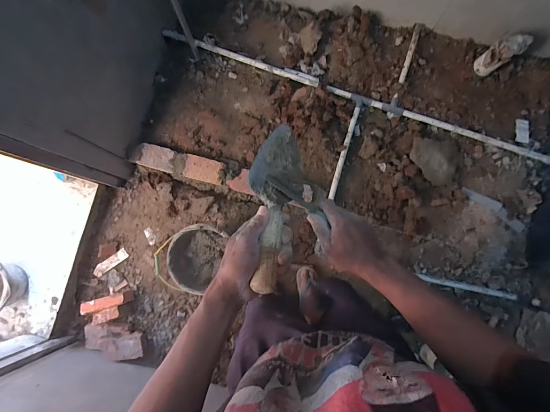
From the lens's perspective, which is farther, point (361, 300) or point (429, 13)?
point (429, 13)

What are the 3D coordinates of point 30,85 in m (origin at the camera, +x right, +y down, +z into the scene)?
(-0.745, -0.368, 0.926)

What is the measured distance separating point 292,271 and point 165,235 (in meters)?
0.62

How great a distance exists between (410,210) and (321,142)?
516mm

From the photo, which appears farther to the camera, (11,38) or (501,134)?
(501,134)

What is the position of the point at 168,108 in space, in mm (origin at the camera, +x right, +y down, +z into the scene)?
(-532, -486, 1518)

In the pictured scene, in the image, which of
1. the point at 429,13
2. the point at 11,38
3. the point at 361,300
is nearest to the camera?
the point at 361,300

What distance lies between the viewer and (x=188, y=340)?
37.6 centimetres

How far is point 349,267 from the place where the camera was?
462 mm

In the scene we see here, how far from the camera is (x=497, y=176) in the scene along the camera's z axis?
1396 millimetres

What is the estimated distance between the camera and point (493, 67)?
133.6 cm

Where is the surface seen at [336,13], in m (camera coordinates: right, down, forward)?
(0.298, -0.942, 1.484)

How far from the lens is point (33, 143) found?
3.303 feet

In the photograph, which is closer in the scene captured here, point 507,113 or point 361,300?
point 361,300

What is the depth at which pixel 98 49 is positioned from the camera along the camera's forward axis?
1096 mm

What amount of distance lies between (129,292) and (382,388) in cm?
140.4

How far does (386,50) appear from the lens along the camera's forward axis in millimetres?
1476

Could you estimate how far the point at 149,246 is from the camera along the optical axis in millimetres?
1431

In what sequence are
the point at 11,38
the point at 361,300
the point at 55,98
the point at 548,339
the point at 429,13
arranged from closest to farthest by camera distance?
the point at 361,300 → the point at 11,38 → the point at 55,98 → the point at 548,339 → the point at 429,13

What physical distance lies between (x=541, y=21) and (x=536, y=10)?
0.06m

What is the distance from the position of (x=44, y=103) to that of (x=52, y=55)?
151mm

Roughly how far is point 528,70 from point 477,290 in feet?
3.48

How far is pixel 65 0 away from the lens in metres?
0.93
